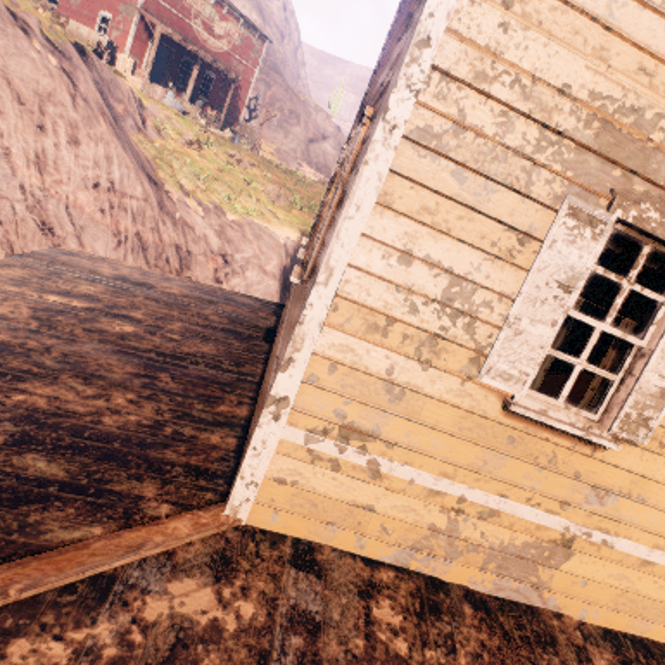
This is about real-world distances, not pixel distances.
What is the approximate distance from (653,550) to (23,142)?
17342 millimetres

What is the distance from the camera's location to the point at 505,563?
4.24 m

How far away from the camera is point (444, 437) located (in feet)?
13.0

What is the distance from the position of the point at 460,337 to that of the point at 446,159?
3.83 ft

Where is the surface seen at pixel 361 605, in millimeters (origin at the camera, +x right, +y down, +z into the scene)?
(214, 1895, 3703)

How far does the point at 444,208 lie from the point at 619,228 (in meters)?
1.23

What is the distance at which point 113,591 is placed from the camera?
320cm

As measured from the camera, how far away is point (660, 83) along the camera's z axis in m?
3.43

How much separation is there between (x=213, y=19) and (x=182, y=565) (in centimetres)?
3732

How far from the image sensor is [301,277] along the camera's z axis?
5.42 metres

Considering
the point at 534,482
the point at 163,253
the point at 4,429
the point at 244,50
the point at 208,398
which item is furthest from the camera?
the point at 244,50

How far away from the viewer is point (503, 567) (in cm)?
424

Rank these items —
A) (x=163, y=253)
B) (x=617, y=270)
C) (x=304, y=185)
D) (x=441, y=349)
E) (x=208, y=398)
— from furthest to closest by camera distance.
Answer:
1. (x=304, y=185)
2. (x=163, y=253)
3. (x=617, y=270)
4. (x=208, y=398)
5. (x=441, y=349)

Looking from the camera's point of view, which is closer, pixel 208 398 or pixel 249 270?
pixel 208 398

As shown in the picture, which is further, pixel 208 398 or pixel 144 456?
pixel 208 398

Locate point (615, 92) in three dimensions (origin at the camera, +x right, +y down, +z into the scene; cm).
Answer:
(180, -151, 342)

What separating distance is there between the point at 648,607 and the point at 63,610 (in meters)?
4.48

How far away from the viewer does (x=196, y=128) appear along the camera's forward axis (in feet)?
93.4

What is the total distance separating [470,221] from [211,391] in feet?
12.3

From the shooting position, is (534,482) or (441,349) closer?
(441,349)

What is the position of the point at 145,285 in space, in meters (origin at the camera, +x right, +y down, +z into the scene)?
(-3.21, -0.77, 10.20)

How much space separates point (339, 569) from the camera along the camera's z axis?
12.9 feet

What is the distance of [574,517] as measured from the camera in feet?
13.6
